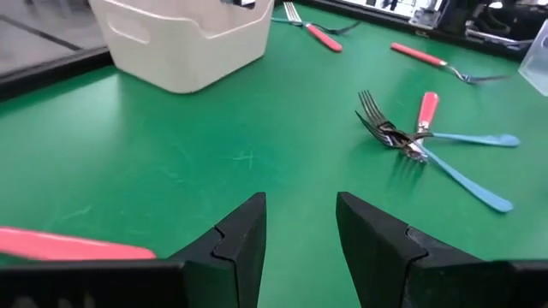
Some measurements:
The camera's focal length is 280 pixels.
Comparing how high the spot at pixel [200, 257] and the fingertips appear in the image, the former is lower.
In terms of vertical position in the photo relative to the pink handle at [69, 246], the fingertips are further up.
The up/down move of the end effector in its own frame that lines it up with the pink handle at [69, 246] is 0.045 m down.
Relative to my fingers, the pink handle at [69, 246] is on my left.
